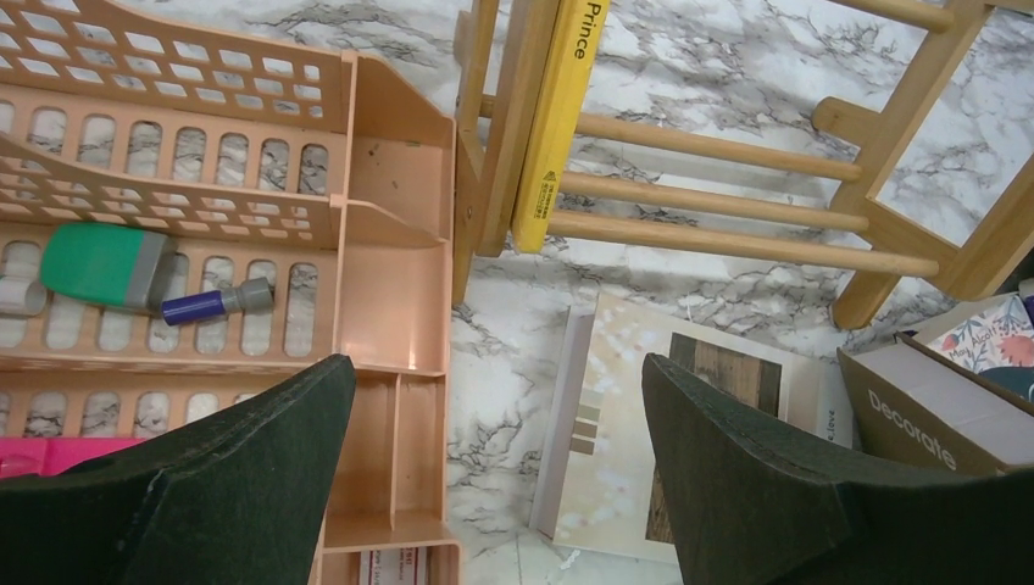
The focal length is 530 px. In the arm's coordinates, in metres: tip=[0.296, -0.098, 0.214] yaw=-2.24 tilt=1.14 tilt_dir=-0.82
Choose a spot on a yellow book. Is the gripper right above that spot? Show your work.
Yellow book: pixel (583, 33)
Spot straight below the gripper: (412, 400)
Error right in the picture ≈ 0.033 m
Error up in the picture ≈ 0.121 m
Picture right, in the arm's axes = (cos(yaw), sin(yaw)) = (cos(-2.24), sin(-2.24)) = (-0.620, -0.784)
Picture up, in the arm's axes = (-sin(yaw), cos(yaw)) = (0.784, -0.620)
Move = error right × picture right + error up × picture up = 0.033 × (-0.620, -0.784) + 0.121 × (0.784, -0.620) = (0.074, -0.101) m
Target = tip + move = (0.296, -0.098) + (0.074, -0.101) = (0.370, -0.199) m
Length of the move = √(0.074² + (-0.101)²) = 0.125 m
Lined up (within 0.02 m)? 0.125 ≥ 0.02, so no
